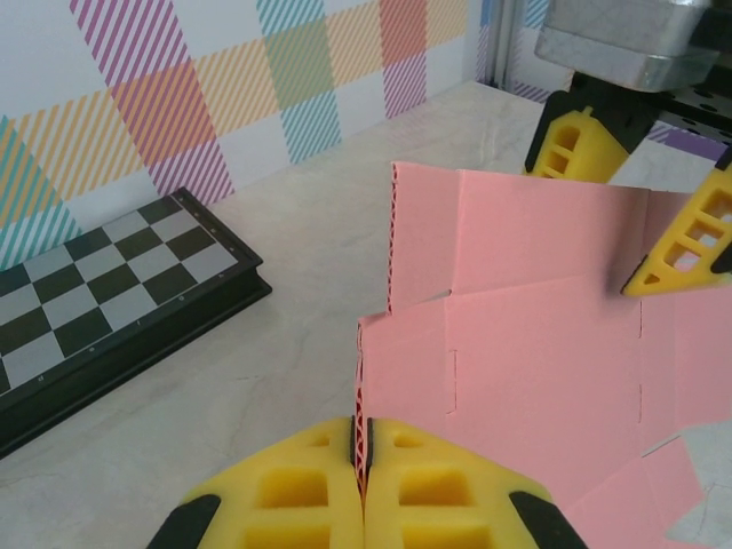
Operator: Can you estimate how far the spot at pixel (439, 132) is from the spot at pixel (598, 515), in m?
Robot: 0.548 metres
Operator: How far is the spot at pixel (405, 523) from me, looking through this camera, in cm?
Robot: 5.6 centimetres
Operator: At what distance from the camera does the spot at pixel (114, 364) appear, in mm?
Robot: 372 millimetres
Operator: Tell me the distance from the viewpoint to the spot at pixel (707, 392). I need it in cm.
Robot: 25.6 centimetres
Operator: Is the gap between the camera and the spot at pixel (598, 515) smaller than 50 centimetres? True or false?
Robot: true
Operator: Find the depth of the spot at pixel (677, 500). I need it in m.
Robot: 0.244 metres
